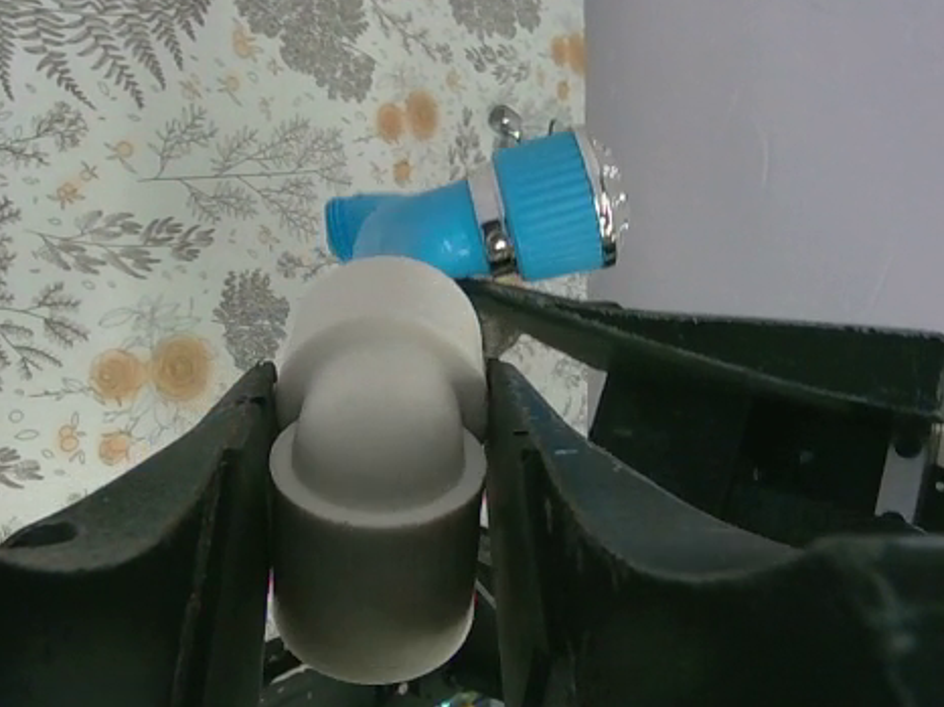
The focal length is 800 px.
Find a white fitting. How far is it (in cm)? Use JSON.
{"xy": [377, 454], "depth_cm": 11.6}
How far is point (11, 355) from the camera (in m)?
0.386
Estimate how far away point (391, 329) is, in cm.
13.1
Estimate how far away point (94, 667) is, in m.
0.055
